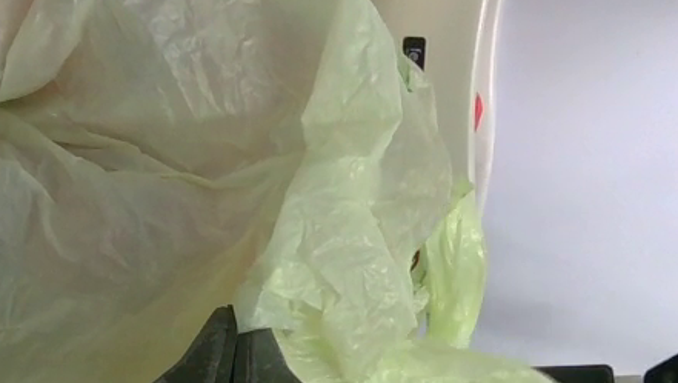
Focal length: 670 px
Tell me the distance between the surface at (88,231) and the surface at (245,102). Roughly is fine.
I get 2 inches.
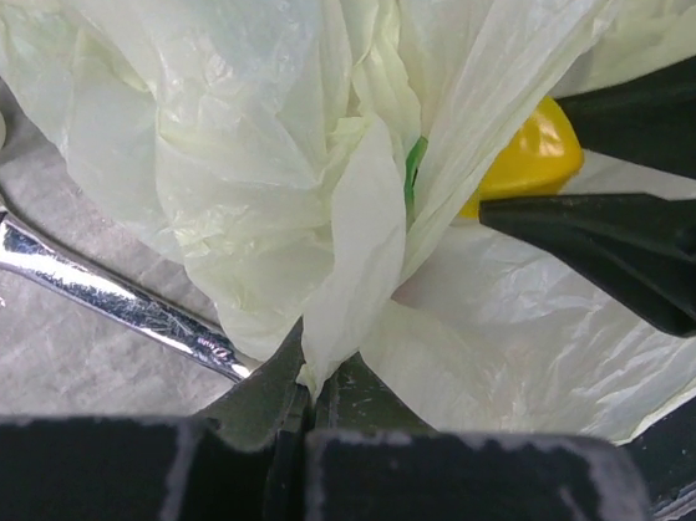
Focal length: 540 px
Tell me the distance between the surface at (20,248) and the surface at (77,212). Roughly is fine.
I get 1 inch.
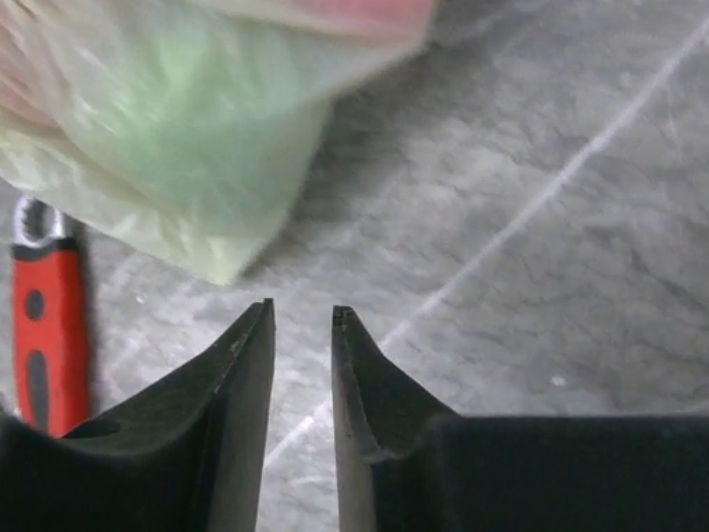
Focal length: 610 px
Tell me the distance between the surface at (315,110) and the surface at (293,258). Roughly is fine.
I get 3 inches.
